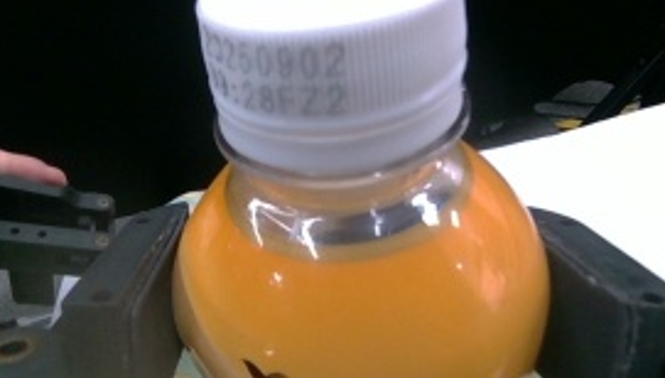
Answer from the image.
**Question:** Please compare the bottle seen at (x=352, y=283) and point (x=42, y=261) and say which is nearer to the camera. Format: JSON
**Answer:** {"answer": "bottle seen at (x=352, y=283)"}

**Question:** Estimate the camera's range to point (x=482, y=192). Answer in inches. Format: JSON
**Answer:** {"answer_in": 3.0}

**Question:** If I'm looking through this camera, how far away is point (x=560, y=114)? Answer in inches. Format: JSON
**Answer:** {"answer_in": 58.3}

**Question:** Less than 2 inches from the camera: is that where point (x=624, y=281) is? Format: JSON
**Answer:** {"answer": false}

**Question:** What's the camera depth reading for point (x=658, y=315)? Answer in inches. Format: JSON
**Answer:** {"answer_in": 2.8}

